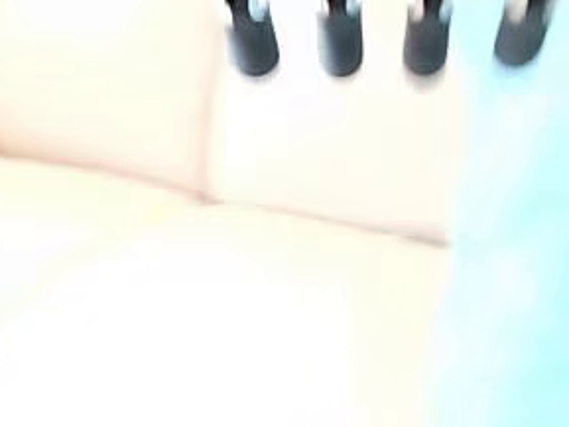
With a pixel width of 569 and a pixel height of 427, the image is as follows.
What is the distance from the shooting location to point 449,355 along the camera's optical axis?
0.830 ft

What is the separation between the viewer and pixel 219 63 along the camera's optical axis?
1.505 ft

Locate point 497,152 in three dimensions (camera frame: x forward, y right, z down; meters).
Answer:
(0.301, 0.108, -0.031)

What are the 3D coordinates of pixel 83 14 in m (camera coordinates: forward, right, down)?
(0.502, -0.147, -0.151)

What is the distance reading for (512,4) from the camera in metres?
0.143

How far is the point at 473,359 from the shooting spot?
245 mm

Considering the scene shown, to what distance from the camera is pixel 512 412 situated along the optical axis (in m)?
0.215

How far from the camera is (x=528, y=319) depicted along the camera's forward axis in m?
0.244

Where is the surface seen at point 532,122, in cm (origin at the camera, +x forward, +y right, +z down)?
(28.8, 12.2, -4.5)

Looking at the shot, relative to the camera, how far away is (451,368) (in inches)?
9.67

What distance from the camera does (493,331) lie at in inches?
9.86

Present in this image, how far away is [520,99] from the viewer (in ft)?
0.976
